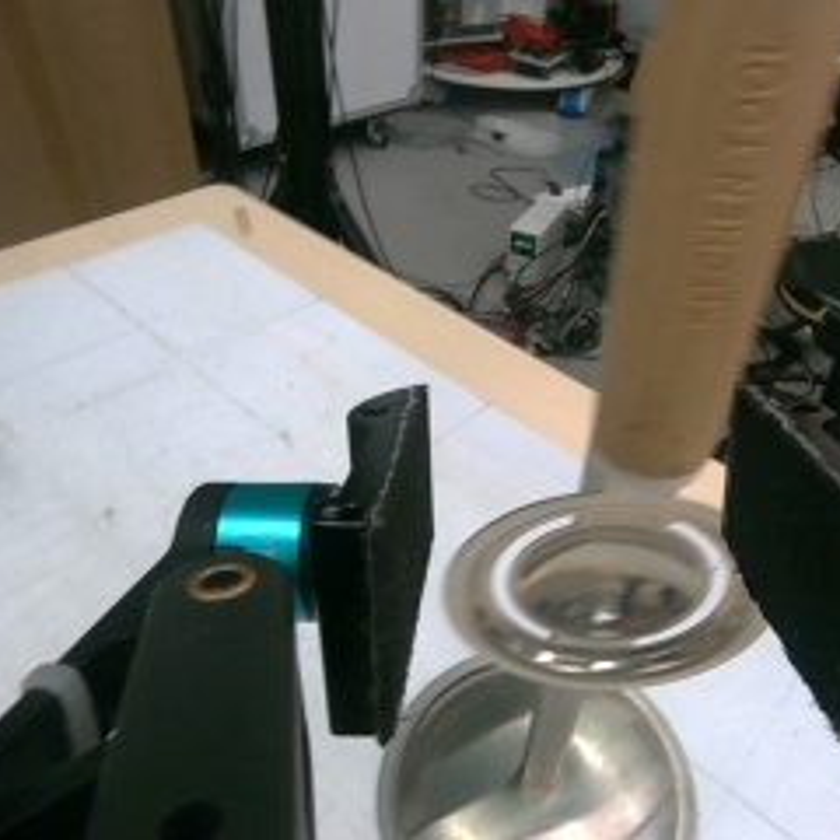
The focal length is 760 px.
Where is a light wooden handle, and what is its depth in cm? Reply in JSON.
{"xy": [733, 85], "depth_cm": 8.9}
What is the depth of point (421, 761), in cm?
35.9
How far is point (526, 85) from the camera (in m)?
2.695
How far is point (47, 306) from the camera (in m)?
0.625
